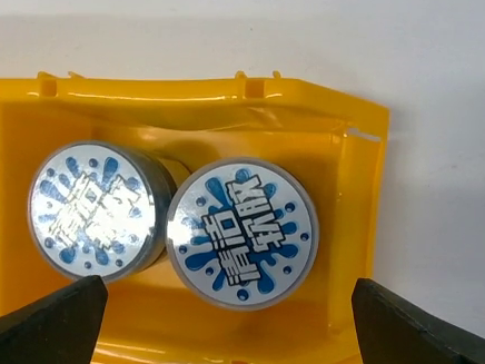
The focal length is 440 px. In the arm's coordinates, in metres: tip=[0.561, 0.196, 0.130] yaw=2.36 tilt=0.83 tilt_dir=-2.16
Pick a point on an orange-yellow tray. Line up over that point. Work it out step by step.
Orange-yellow tray: at (367, 224)
Where the gripper would land: (245, 273)
Gap right in the image ≈ 0.051 m
Gap up in the image ≈ 0.020 m
Image right, in the arm's axes = (cos(yaw), sin(yaw)) = (cos(2.36), sin(2.36)) = (-0.710, 0.704)
Image up, in the arm's axes = (-sin(yaw), cos(yaw)) = (-0.704, -0.710)
Move = gap right × image right + gap up × image up = 0.051 × (-0.710, 0.704) + 0.020 × (-0.704, -0.710) = (-0.050, 0.022) m
New position = tip + move = (0.561, 0.196) + (-0.050, 0.022) = (0.511, 0.218) m
Distance to move = √((-0.050)² + 0.022²) = 0.055 m
Lined up to begin with (within 0.02 m)? 0.055 ≥ 0.02, so no
